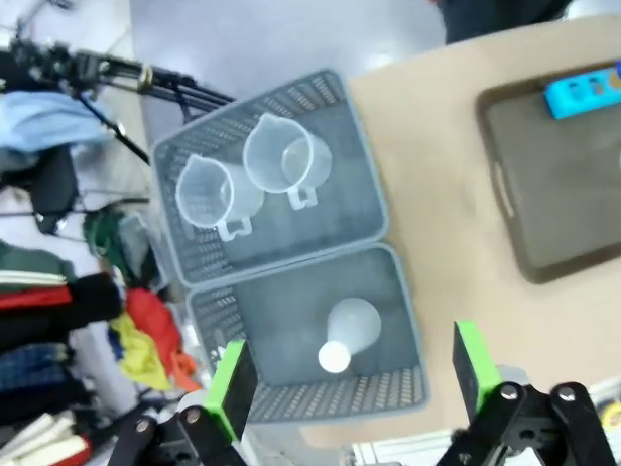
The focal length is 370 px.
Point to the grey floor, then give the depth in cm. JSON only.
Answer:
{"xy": [275, 31], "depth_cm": 150.3}

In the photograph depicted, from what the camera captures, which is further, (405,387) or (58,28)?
(58,28)

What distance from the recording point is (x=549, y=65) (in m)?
0.432

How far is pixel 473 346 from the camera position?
11.7cm

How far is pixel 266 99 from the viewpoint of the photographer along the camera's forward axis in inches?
18.28

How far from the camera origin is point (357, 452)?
735 mm

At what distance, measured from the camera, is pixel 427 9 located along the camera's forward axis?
4.228 feet

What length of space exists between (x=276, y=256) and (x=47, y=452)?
1191 mm

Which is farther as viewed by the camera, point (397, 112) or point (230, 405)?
point (397, 112)

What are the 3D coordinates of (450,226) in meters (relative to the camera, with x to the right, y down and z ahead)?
(0.204, -0.010, 0.509)

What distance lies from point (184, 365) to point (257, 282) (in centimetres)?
117.0

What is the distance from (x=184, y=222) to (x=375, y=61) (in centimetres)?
118.8

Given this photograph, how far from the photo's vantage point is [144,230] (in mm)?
1611

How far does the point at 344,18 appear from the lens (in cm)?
140.5

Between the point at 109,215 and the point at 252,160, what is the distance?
1542 mm

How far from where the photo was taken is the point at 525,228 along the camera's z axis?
47.0cm

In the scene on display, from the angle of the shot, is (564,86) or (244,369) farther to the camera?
(564,86)

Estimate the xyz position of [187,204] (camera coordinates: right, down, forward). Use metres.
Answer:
(-0.181, -0.042, 0.515)
